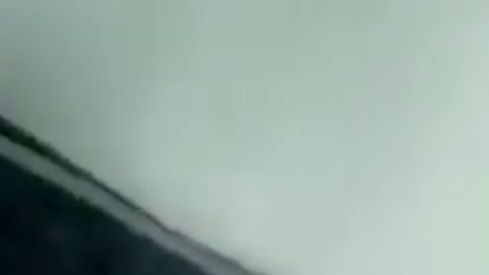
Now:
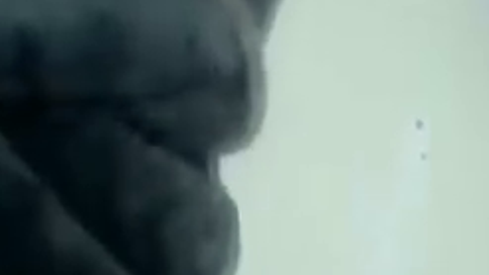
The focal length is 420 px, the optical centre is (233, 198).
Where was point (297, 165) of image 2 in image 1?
out of view
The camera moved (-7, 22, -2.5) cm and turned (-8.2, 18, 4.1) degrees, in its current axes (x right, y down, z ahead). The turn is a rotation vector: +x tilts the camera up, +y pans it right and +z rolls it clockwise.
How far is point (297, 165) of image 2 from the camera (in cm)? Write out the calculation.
In image 1: out of view, so can't triangulate
Depth ≈ 26.6 cm
